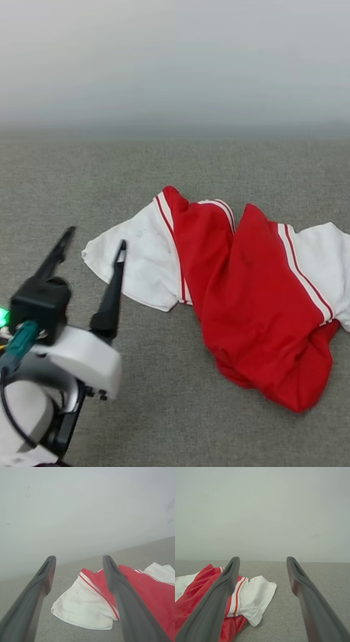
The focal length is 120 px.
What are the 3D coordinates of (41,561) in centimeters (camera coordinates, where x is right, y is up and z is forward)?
(-22.5, -3.5, 57.6)

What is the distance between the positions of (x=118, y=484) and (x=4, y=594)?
2.001ft

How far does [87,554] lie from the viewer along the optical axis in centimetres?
64.1

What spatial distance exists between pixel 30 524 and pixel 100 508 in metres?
0.318

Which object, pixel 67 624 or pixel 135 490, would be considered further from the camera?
pixel 135 490

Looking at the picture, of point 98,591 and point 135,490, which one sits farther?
point 135,490

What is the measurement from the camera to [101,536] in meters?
0.620

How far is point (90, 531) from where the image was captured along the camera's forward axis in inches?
23.20

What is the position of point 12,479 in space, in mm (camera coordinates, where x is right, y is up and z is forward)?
(-275, 273, 405)

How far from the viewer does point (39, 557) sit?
0.565m

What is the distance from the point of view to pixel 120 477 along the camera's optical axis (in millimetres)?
519

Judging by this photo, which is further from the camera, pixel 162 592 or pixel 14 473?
pixel 14 473

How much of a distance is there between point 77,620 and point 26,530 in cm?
42.3

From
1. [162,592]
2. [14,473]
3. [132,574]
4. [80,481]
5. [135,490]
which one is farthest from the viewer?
[135,490]

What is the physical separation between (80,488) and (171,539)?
0.473 m

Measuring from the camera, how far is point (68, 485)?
470 mm

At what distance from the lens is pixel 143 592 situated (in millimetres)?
234

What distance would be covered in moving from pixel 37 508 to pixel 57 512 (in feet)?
0.271

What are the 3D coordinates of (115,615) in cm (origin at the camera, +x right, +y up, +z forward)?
(5.4, -11.8, 23.3)

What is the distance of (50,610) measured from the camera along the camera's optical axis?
0.269 m

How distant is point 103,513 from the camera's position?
0.568 metres

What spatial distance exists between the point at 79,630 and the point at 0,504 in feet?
1.647

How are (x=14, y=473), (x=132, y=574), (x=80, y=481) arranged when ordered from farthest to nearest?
(x=80, y=481), (x=14, y=473), (x=132, y=574)
